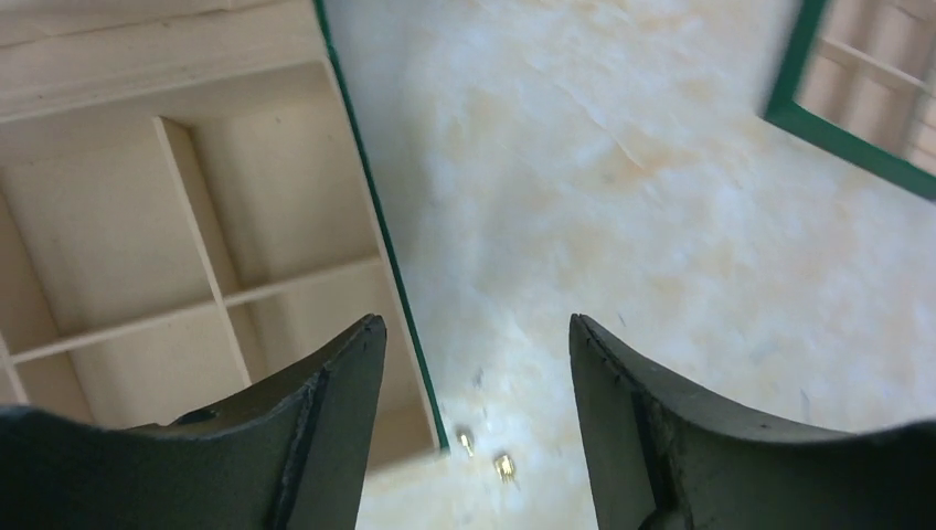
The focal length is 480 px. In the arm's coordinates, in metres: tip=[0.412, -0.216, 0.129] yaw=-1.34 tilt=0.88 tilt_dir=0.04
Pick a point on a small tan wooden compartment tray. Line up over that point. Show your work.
Small tan wooden compartment tray: pixel (177, 284)
Spot straight below the gripper: (429, 299)
Gap right in the image ≈ -0.120 m
Gap up in the image ≈ 0.009 m
Image right, in the arm's axes = (cos(yaw), sin(yaw)) = (cos(-1.34), sin(-1.34)) = (0.229, -0.973)
Image up, in the arm's axes = (-sin(yaw), cos(yaw)) = (0.973, 0.229)
Move = gap right * image right + gap up * image up = -0.120 * (0.229, -0.973) + 0.009 * (0.973, 0.229) = (-0.019, 0.119) m
Target = tip + move = (0.412, -0.216) + (-0.019, 0.119) = (0.393, -0.097) m
Length of the move = sqrt((-0.019)^2 + 0.119^2) = 0.121 m
Lined up before the move (within 0.02 m)? 0.121 >= 0.02, so no
